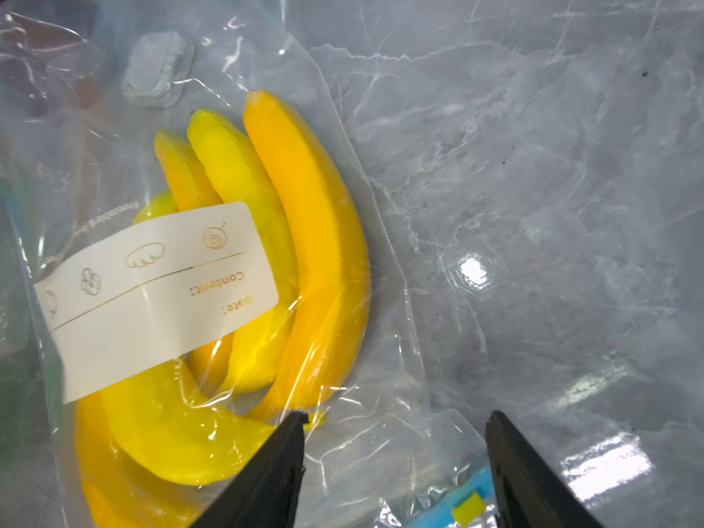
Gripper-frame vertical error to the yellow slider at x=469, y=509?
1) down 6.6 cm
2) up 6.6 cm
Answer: 1) down 6.6 cm
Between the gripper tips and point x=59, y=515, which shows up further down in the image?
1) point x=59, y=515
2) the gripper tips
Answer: 1) point x=59, y=515
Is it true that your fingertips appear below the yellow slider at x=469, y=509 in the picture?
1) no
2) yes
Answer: 1) no
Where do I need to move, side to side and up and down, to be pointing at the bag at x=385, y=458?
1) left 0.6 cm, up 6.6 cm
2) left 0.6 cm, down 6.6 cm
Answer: 2) left 0.6 cm, down 6.6 cm
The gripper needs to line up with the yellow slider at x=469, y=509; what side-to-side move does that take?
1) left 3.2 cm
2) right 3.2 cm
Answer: 2) right 3.2 cm
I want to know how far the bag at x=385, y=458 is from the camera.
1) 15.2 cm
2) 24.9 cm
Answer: 1) 15.2 cm
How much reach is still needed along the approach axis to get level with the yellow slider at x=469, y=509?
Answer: 1.0 cm
